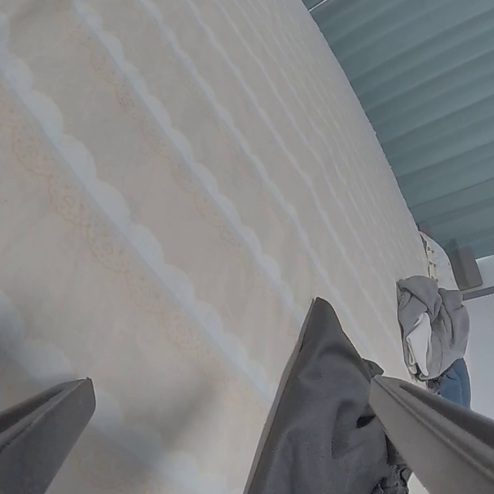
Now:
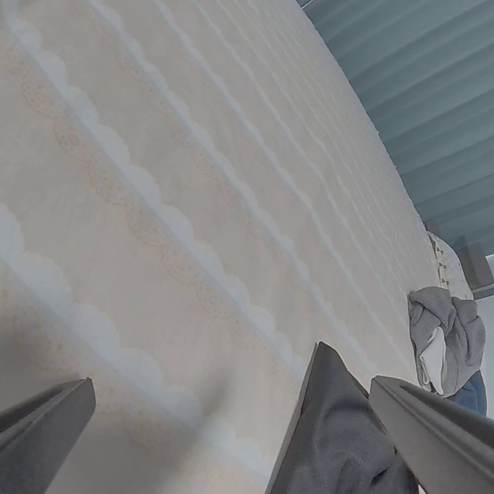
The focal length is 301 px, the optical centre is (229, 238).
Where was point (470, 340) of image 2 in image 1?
[455, 326]
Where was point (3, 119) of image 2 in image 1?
[79, 80]
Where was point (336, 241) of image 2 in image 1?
[332, 219]
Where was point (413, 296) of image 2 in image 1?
[402, 283]
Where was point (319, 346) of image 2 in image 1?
[317, 300]
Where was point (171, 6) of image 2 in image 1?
[198, 4]
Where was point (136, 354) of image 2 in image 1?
[175, 270]
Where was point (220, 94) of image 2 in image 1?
[238, 82]
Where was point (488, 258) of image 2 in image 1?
[478, 261]
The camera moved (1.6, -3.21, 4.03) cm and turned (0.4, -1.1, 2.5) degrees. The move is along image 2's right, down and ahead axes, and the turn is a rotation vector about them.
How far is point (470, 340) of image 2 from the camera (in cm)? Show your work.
Match in image 1: (455, 326)
Lens distortion: too large to triangulate
Depth by eye ≈ 47.3 cm
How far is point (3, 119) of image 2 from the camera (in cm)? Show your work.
Match in image 1: (79, 80)
Lens distortion: too large to triangulate
Depth by eye ≈ 11.3 cm
